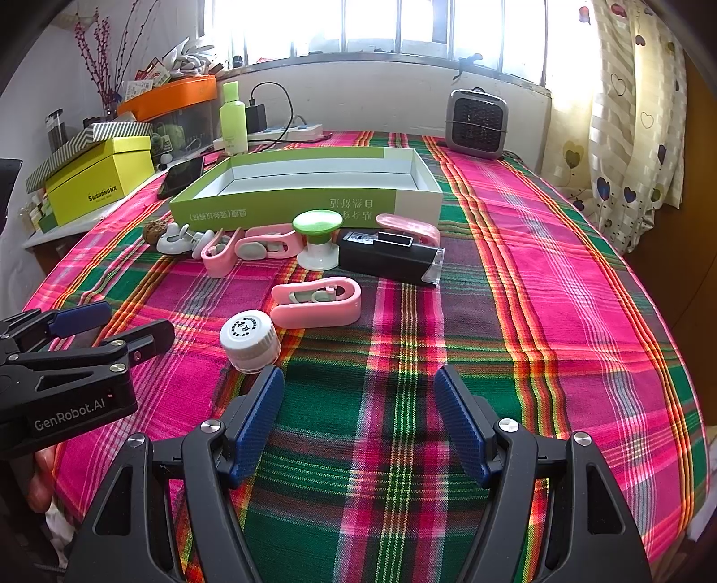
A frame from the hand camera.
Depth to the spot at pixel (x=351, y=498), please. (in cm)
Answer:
8.5 cm.
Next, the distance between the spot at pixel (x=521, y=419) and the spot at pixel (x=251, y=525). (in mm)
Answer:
125 mm.
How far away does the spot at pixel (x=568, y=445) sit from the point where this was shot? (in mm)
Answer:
58 mm.
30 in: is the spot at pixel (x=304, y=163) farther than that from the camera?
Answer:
No.
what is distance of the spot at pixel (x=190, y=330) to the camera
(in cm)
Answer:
14.4 cm.
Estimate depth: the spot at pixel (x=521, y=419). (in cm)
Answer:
10.4 cm.
